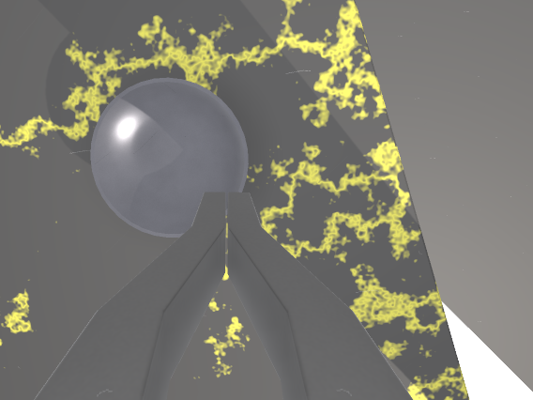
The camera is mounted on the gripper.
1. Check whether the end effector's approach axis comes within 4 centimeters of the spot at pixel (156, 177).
no
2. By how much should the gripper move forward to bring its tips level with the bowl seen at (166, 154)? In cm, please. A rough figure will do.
18 centimeters in the pointing direction.
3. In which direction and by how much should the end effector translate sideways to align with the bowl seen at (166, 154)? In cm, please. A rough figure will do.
5 centimeters to the left, approximately.
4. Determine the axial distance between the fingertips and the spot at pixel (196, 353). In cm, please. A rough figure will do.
The spot at pixel (196, 353): 14 centimeters.
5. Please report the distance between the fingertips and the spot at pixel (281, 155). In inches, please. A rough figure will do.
I estimate 7 inches.
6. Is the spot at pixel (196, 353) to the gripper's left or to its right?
From what I can see, left.
